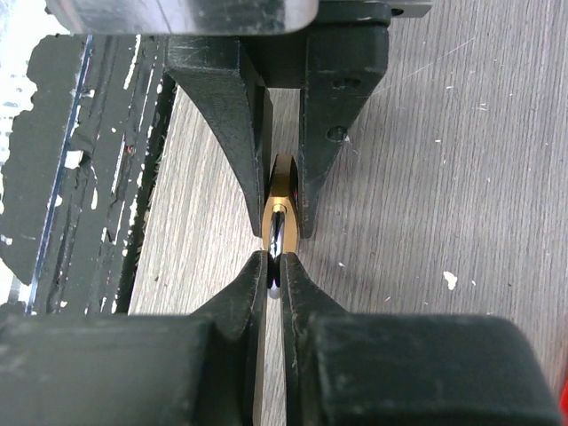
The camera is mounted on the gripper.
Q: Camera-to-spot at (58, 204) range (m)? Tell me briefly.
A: 0.237 metres, roughly.
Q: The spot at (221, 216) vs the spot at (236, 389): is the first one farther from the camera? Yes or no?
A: yes
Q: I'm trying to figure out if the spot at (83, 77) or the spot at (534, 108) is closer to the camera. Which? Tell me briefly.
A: The spot at (534, 108) is the nearer one.
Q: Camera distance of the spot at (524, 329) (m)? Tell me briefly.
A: That's 0.193 metres.
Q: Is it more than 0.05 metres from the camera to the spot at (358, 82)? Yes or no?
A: yes
